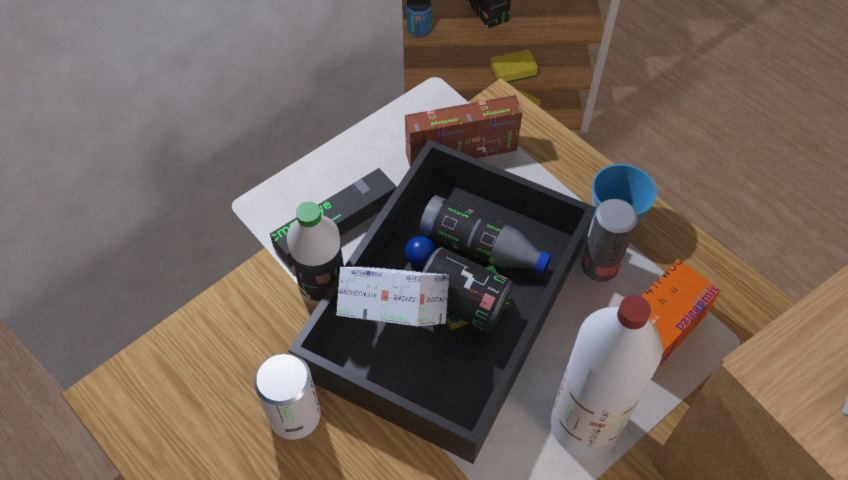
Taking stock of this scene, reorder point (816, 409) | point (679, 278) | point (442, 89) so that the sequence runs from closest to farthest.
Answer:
point (816, 409) < point (679, 278) < point (442, 89)

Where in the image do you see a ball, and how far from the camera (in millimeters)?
(419, 250), 1187 millimeters

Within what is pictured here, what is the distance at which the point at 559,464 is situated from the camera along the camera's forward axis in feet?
3.50

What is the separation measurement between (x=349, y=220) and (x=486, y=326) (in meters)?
0.27

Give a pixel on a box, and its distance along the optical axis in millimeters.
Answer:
(467, 128), 1261 millimeters

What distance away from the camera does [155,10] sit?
3.813 feet

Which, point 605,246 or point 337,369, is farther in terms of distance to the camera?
point 605,246

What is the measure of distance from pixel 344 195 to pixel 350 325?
0.646ft

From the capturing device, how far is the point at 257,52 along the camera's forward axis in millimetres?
1356

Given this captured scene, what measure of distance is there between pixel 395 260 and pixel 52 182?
50.3 cm

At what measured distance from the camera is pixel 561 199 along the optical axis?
3.918 feet

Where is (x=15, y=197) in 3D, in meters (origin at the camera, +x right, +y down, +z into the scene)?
(-0.569, -0.059, 1.198)

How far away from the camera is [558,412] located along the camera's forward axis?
103.9cm

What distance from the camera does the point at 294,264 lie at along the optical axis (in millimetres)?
1119

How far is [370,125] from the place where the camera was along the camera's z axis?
4.474 feet

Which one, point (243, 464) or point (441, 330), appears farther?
point (441, 330)

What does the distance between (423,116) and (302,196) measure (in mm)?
217

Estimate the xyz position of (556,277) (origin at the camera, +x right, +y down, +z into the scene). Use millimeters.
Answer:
(174, 49, 1127)

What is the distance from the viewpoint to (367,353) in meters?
1.15
